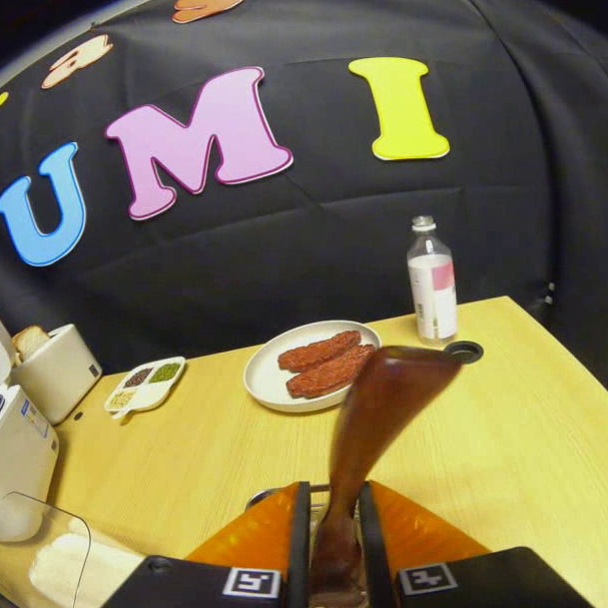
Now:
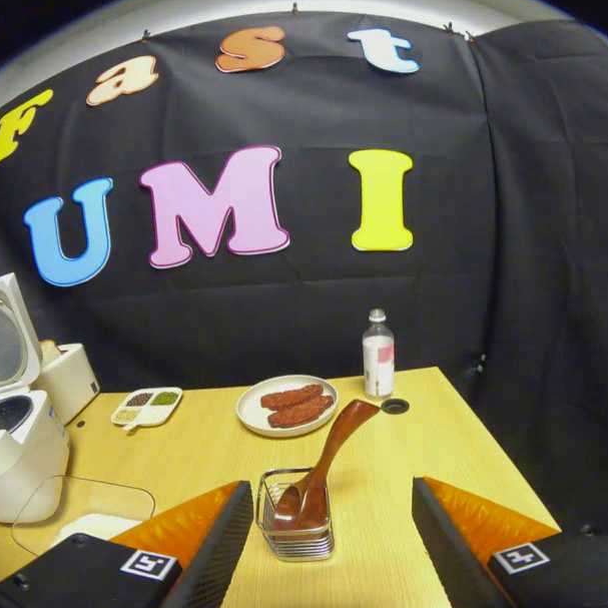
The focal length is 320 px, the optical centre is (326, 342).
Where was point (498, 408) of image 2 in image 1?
[575, 351]
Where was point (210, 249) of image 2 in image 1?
[197, 186]
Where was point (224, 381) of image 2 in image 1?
[236, 340]
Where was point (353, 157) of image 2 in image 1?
[353, 65]
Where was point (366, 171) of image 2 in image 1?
[373, 77]
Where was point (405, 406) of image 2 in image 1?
[476, 351]
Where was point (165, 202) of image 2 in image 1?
[137, 148]
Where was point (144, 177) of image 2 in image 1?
[110, 130]
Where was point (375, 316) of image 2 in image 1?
[420, 224]
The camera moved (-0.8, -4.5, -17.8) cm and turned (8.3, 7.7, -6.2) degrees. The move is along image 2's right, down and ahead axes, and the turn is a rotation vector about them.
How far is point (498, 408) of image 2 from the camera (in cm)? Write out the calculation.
Match in image 1: (575, 351)
Lens distortion: too large to triangulate
Depth ≈ 84.8 cm
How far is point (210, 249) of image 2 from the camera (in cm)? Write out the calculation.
Match in image 1: (197, 186)
Lens distortion: too large to triangulate
Depth ≈ 70.8 cm
